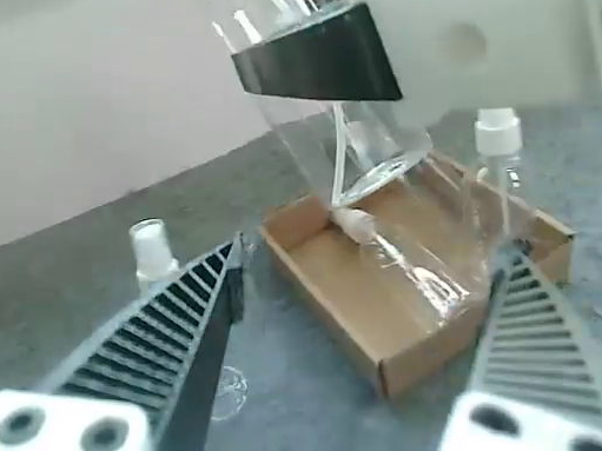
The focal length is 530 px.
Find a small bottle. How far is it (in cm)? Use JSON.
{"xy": [152, 254], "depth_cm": 26.8}
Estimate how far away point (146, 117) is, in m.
0.53
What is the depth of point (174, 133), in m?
0.55
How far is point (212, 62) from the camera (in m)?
0.52
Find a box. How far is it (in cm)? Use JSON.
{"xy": [450, 351], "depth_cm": 31.8}
